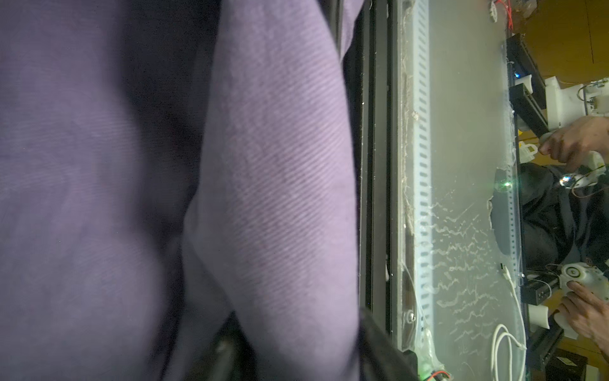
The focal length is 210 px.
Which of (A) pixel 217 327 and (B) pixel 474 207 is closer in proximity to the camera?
(A) pixel 217 327

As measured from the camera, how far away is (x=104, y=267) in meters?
0.090

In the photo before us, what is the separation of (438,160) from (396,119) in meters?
0.093

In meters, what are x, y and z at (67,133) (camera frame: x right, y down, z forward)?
(-0.093, -0.022, 0.084)

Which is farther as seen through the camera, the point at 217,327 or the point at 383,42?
the point at 383,42

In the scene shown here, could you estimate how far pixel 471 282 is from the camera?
0.312 metres

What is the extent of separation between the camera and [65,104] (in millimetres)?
84

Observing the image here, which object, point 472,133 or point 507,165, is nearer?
point 472,133

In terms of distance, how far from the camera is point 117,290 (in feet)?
0.305

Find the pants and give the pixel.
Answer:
[279, 197]

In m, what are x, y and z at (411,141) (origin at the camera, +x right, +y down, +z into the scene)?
(0.124, -0.054, 0.240)

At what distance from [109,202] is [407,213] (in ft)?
0.786

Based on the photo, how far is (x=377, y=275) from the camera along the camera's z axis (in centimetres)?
20.0

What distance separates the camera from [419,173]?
0.245 m

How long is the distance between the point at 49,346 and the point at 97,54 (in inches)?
4.34

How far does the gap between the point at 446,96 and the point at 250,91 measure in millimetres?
335

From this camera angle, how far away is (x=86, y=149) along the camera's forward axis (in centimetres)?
8.7

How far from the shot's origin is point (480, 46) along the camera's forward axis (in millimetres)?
376
